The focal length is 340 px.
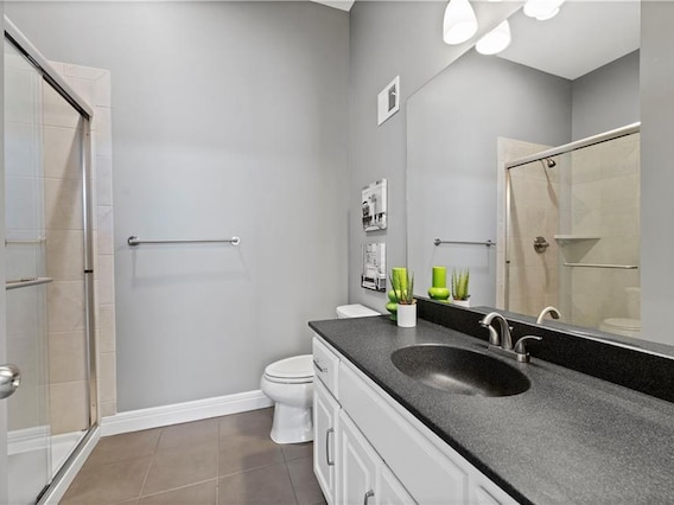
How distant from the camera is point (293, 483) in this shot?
160 cm

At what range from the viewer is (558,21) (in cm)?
103

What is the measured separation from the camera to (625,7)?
82cm

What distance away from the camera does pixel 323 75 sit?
8.12ft

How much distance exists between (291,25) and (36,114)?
1640 millimetres

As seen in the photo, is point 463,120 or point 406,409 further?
point 463,120

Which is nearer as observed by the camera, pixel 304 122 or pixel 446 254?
pixel 446 254

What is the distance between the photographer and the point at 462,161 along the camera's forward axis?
4.59 feet

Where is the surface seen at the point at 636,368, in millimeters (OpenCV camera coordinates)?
(710, 274, 773)

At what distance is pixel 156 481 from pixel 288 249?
1.46 m

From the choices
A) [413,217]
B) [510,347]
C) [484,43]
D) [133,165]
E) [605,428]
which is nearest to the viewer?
[605,428]

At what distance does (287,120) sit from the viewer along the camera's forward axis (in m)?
2.39

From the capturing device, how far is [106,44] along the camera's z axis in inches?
80.1

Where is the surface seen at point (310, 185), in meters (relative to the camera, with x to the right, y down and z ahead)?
(-0.19, -0.49, 2.45)

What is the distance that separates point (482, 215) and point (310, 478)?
4.78 feet

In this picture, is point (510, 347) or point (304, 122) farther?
point (304, 122)

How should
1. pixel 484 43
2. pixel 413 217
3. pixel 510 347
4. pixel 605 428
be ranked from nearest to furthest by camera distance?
pixel 605 428 → pixel 510 347 → pixel 484 43 → pixel 413 217

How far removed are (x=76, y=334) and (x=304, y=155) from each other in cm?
176

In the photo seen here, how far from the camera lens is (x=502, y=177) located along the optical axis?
1.19 meters

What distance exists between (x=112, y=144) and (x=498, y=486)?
2.41 meters

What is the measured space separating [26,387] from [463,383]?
5.82 ft

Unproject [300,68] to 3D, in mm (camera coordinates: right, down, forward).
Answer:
(-256, -1323, 2420)

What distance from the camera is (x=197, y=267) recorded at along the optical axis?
220 centimetres
